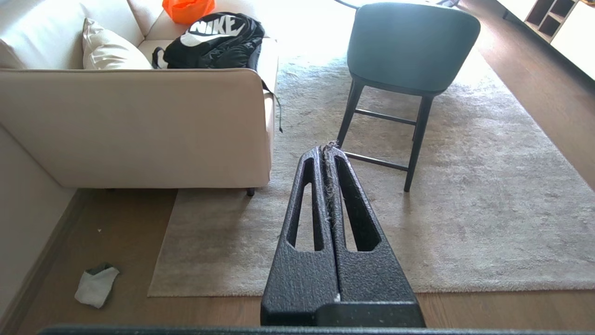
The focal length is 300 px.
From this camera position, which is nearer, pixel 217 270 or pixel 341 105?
pixel 217 270

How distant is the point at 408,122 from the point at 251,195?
866 mm

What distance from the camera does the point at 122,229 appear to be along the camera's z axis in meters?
1.257

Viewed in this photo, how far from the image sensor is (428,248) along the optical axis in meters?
1.216

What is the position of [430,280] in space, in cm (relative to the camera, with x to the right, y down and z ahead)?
(50.4, 41.9, 113.5)

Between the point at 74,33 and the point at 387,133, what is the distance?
56.70 inches

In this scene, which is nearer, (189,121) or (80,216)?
(189,121)

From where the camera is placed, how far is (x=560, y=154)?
61.98 inches

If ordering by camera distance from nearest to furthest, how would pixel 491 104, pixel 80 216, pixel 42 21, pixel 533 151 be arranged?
pixel 42 21 → pixel 80 216 → pixel 533 151 → pixel 491 104

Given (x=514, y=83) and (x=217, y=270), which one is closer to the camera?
(x=217, y=270)

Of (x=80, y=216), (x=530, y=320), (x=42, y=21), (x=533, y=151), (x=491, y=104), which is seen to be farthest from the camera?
(x=491, y=104)

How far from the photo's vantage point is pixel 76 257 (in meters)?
1.180

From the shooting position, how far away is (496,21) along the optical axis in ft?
8.573

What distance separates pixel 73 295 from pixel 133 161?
530 millimetres

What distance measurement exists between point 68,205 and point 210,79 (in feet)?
2.986

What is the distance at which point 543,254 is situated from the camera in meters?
1.221

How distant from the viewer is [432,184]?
142.9 centimetres

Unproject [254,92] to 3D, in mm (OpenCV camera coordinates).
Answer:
(-128, -229, 885)

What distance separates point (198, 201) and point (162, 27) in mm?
940

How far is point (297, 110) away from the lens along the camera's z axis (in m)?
1.766

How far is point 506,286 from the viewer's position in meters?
1.134

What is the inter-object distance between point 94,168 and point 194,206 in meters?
0.406

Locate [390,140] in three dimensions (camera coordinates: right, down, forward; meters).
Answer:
(0.501, -0.157, 1.614)
